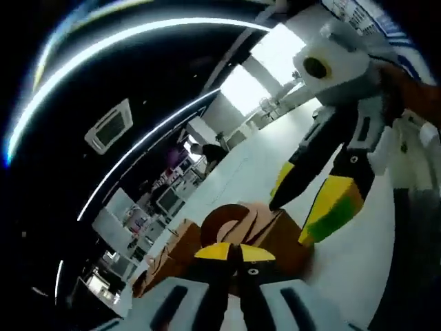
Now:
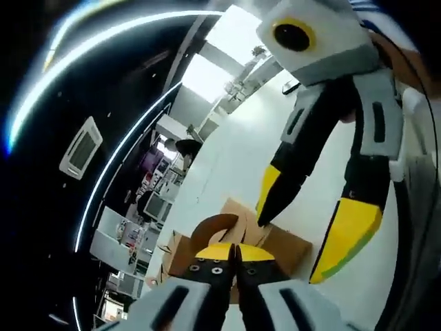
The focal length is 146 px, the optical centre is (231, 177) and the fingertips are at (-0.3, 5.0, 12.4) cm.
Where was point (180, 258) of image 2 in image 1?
[184, 246]
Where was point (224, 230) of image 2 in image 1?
[235, 221]
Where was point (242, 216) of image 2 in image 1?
[253, 210]
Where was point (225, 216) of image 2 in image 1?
[238, 207]
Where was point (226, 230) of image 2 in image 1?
[236, 222]
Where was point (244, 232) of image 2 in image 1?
[252, 223]
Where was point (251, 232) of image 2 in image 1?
[260, 221]
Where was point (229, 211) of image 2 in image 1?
[242, 204]
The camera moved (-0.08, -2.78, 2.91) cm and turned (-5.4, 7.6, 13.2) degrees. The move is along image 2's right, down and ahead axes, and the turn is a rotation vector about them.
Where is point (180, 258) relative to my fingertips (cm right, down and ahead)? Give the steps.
Same point in image 1: (184, 246)
Lens distortion: too large to triangulate
Estimated depth ≈ 25.7 cm
Right of the camera ≈ -10.8 cm
Down from the camera ≈ 17.1 cm
From the fingertips = (right, down, depth) − fingertips = (-10.8, 17.1, 25.7) − (-0.3, 5.0, 12.4) = (-10.5, 12.1, 13.3) cm
If I closed now, would that point be between the fingertips? no
